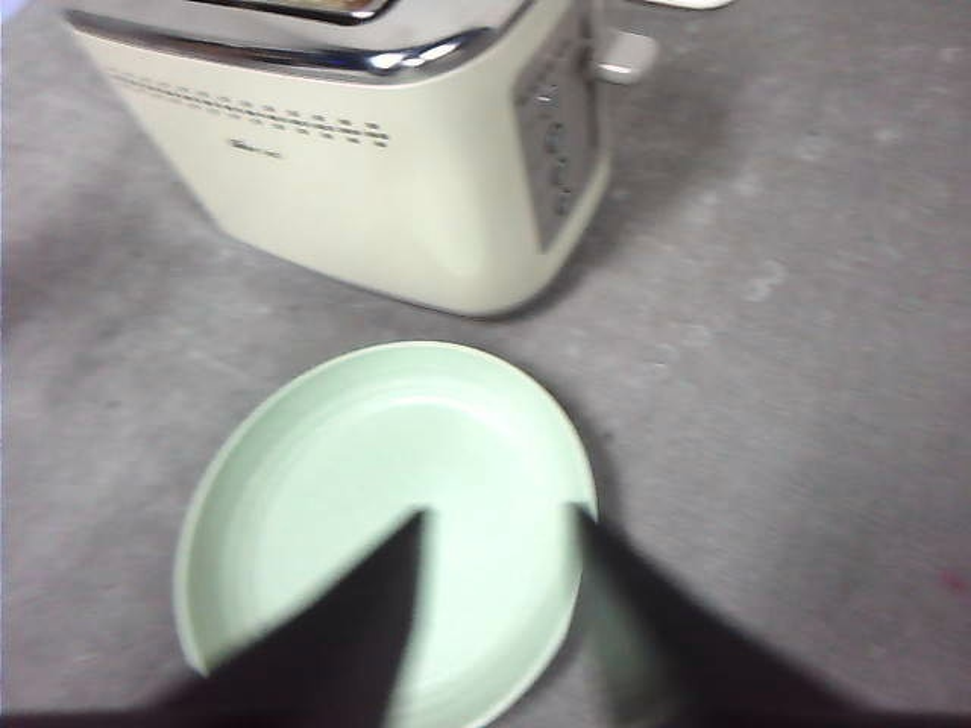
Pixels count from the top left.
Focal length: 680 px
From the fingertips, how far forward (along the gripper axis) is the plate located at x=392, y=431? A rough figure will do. 23 cm.
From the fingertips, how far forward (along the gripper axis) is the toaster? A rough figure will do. 19 cm.
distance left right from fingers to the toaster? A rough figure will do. Left 4 cm.
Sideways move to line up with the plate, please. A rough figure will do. Left 6 cm.
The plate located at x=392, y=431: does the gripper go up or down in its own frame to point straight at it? Down.
